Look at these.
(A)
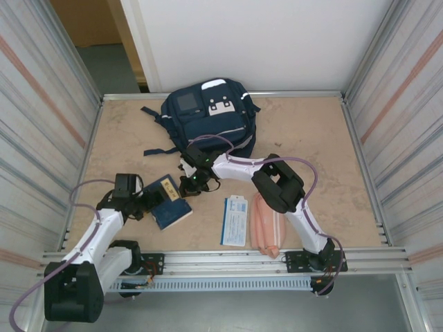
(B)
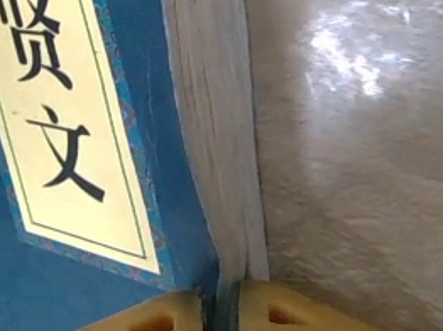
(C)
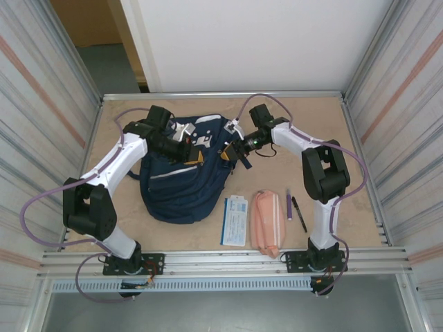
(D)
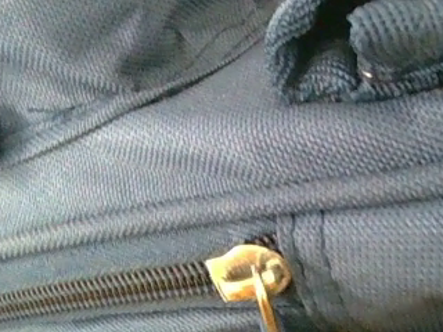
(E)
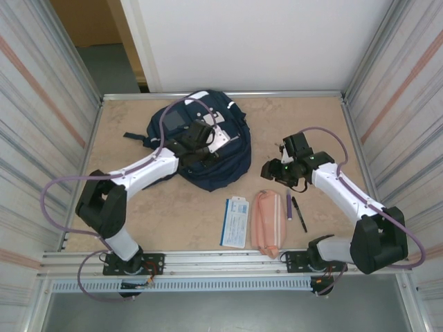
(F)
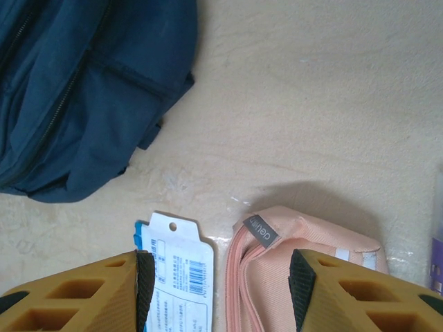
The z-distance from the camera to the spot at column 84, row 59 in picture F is 6.3 inches.
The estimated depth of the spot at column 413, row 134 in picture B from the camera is 2.9 inches.
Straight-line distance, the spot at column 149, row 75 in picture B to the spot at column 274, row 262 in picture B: 1.3 inches.
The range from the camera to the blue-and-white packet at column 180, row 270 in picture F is 9.5 inches.
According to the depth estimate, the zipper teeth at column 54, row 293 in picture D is 4.4 inches from the camera.
